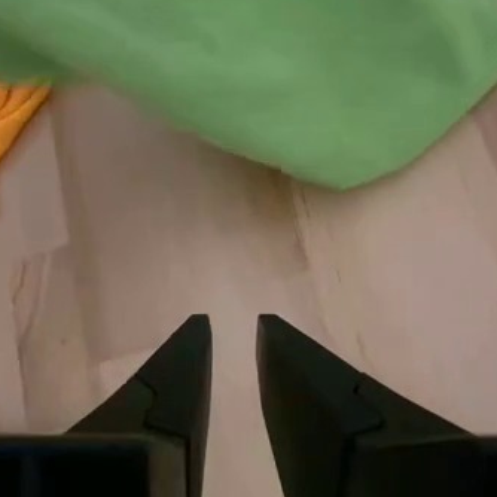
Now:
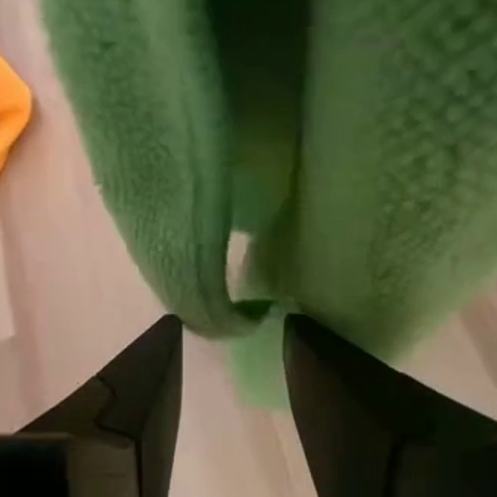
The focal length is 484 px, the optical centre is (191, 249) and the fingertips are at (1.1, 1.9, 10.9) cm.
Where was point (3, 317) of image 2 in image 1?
[58, 227]
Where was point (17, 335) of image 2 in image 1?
[70, 244]
